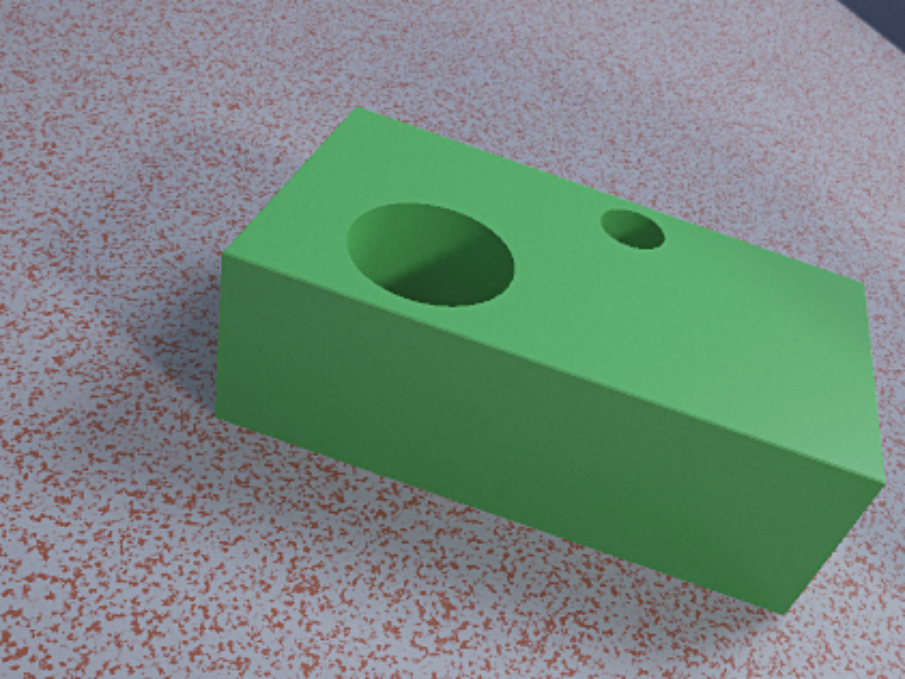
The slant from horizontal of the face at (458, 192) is 0°.
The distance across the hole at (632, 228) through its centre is 2.1 centimetres.
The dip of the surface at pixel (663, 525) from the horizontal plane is 90°.
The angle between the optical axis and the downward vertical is 50°.
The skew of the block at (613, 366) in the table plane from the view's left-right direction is 17°.
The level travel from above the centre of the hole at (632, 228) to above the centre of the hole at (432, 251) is 6.8 centimetres.
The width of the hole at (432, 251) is 4.5 centimetres.
